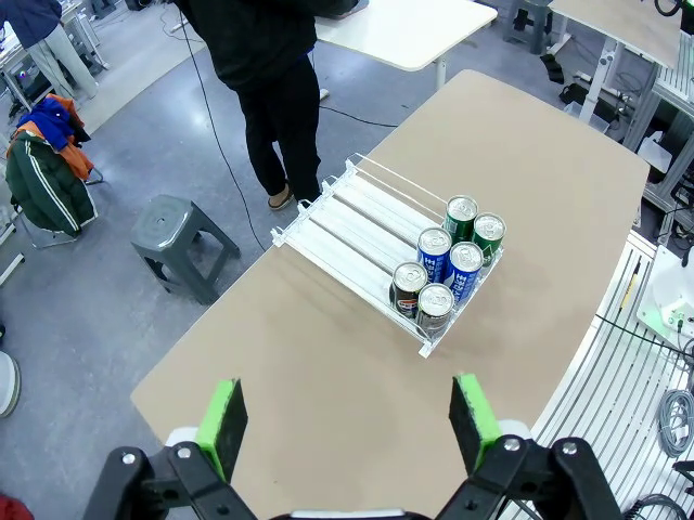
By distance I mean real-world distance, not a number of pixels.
How much distance lies between the spot at pixel (x=441, y=77) and the spot at pixel (x=110, y=232), point to point? Estimated: 1.98 metres.
what is distance of the spot at pixel (x=321, y=114) to the camera I'd say 2.31 metres.
What's the straight distance from the spot at pixel (x=519, y=343) over to the spot at pixel (x=654, y=69)? Around 1.61 metres.
Estimate the distance that separates the spot at pixel (x=55, y=206) and the spot at pixel (x=229, y=193). It's about 1.00 metres.
How far away does the spot at pixel (x=519, y=343) sit from the point where this was shot? Looks like 0.63 metres.
depth from camera for the spot at pixel (x=441, y=77) Its depth is about 1.29 metres.
From the camera's point of view, is the spot at pixel (x=654, y=69) more than 0.8 metres away? yes
